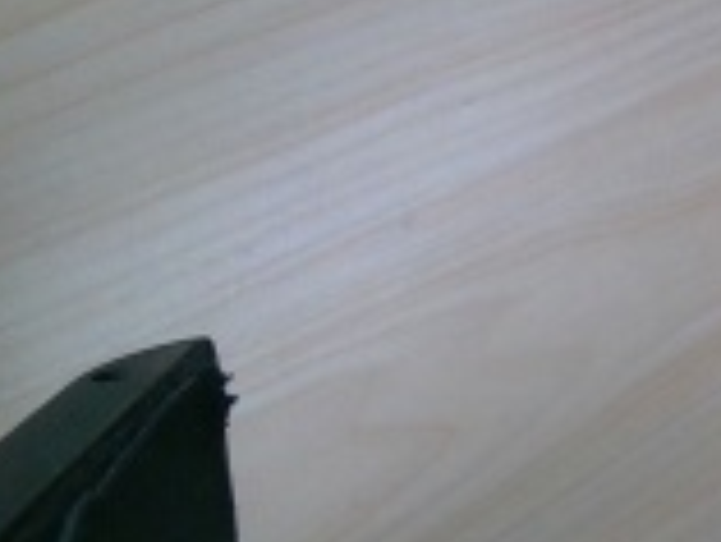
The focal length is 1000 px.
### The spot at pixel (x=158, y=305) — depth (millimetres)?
Around 243mm.

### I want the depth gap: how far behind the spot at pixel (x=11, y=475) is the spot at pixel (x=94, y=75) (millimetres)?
Around 175mm.

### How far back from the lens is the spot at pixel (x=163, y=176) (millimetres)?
Around 249mm.

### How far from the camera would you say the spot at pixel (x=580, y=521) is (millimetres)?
Around 243mm.

